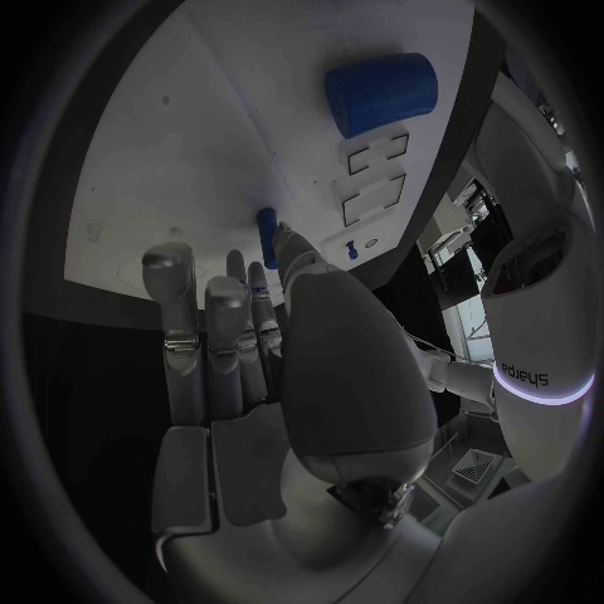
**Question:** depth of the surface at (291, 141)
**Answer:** Approximately 3.7 inches

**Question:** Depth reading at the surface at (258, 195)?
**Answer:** Approximately 4.4 inches

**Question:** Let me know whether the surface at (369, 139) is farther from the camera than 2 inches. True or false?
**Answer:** True

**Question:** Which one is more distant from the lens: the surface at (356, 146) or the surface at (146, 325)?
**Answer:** The surface at (146, 325)

